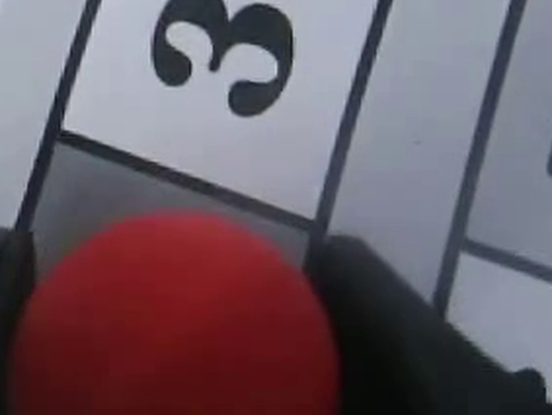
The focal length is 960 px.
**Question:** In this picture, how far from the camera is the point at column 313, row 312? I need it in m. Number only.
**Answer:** 0.103

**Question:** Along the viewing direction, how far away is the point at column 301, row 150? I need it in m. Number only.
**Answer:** 0.155

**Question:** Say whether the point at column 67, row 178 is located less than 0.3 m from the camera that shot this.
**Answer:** Yes

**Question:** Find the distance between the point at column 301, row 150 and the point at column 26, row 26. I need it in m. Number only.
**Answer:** 0.050

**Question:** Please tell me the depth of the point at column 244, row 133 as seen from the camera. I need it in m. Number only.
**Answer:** 0.155

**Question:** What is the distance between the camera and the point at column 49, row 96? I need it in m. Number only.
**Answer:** 0.152

